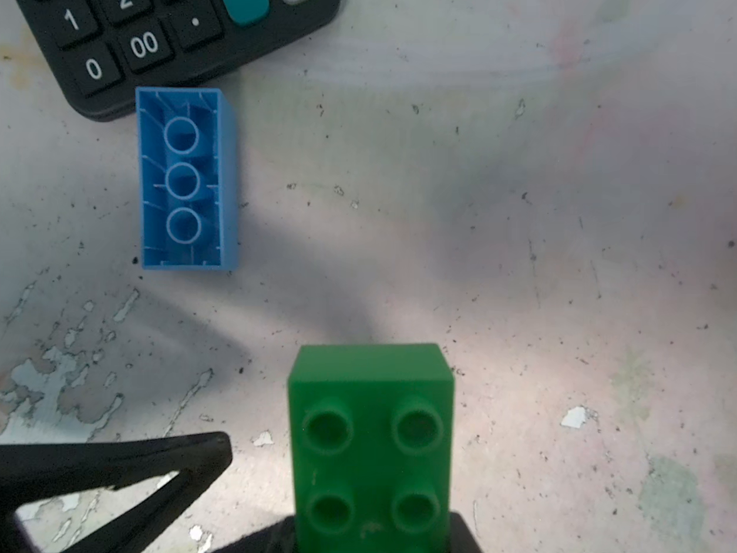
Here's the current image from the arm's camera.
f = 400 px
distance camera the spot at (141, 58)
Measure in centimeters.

About 16.1 centimeters.

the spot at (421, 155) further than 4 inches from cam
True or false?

True.

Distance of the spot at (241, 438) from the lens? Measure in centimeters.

About 17.7 centimeters.

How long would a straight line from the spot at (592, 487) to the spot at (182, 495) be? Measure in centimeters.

About 18.1 centimeters.

